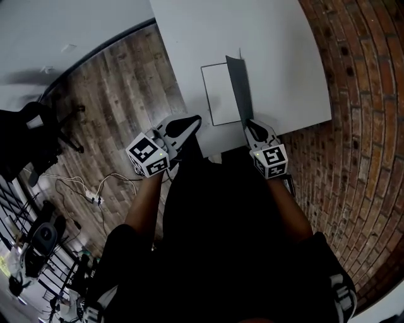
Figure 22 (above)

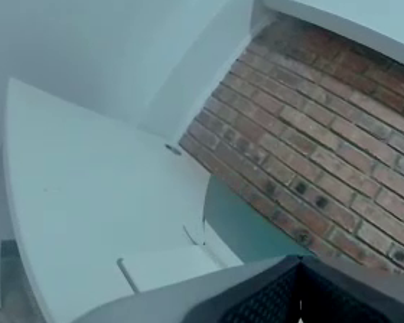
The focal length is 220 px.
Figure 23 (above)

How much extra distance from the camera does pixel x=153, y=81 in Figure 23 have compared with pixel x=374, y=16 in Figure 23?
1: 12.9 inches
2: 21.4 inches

1

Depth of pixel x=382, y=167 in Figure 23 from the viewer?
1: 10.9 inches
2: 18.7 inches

2

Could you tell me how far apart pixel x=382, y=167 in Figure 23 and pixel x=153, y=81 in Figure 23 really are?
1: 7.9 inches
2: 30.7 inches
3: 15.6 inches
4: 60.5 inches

2

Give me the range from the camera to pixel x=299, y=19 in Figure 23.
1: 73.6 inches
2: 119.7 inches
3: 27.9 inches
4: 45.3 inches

3

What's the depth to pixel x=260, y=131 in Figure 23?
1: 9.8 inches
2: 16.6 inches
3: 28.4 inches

3

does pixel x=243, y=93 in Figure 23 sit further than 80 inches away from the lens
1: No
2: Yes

1

